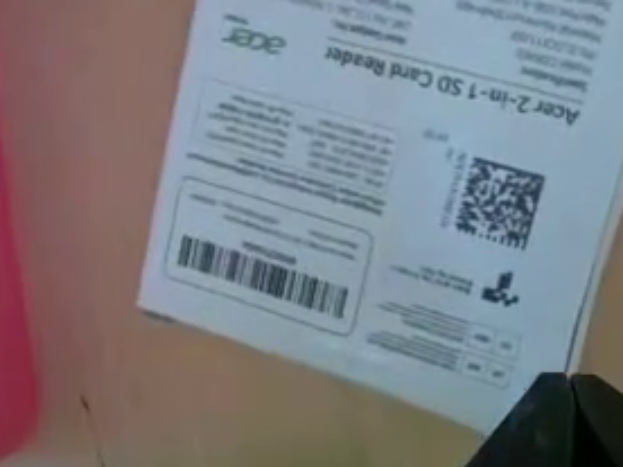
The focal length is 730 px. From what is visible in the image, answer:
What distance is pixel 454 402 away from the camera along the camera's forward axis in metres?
0.140

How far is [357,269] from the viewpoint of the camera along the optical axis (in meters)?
0.142

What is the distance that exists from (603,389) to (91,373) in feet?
0.408

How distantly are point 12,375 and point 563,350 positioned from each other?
12.2 cm

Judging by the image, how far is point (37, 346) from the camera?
0.184 metres

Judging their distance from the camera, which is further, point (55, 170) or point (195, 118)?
point (55, 170)

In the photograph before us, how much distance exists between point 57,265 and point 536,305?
4.29 inches

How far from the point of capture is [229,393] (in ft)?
0.539

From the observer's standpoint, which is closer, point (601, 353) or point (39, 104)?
point (601, 353)

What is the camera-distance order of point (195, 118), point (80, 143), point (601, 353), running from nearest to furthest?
point (601, 353)
point (195, 118)
point (80, 143)

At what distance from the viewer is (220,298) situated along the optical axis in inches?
6.03

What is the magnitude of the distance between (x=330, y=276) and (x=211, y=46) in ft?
0.165

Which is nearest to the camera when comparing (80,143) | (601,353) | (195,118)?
(601,353)

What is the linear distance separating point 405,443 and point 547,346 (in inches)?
1.45

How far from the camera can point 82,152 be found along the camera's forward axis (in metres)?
0.176

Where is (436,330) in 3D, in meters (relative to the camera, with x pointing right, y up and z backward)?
(0.024, -0.019, -0.139)

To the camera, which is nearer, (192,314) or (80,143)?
(192,314)

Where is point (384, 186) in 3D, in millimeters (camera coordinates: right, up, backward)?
(14, 9, -138)

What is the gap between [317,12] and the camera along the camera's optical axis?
14.3 centimetres

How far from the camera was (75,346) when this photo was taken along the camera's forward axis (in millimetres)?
180

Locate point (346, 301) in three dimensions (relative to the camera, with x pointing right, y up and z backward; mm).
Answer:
(7, -13, -144)

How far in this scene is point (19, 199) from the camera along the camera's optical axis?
0.184 metres

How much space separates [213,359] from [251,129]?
0.169 feet
